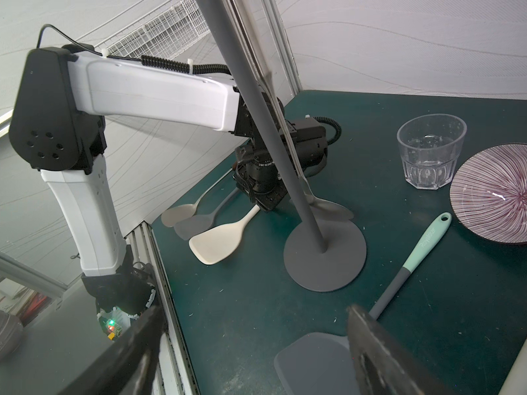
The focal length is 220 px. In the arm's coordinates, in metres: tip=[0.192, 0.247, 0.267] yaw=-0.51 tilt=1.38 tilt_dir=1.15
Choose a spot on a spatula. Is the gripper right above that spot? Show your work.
Spatula: pixel (213, 244)
Spot straight below the gripper: below the picture
Error right in the picture ≈ -0.196 m
Error up in the picture ≈ 0.273 m
Picture right, in the arm's axes = (cos(yaw), sin(yaw)) = (cos(-0.51), sin(-0.51)) = (0.873, -0.488)
Picture up, in the arm's axes = (-sin(yaw), cos(yaw)) = (0.488, 0.873)
Move = error right * picture right + error up * picture up = -0.196 * (0.873, -0.488) + 0.273 * (0.488, 0.873) = (-0.038, 0.334) m
Target = tip + move = (0.192, 0.247) + (-0.038, 0.334) = (0.154, 0.581) m
Length of the move = sqrt((-0.038)^2 + 0.334^2) = 0.336 m
Lined up (within 0.02 m)? 0.336 >= 0.02, so no
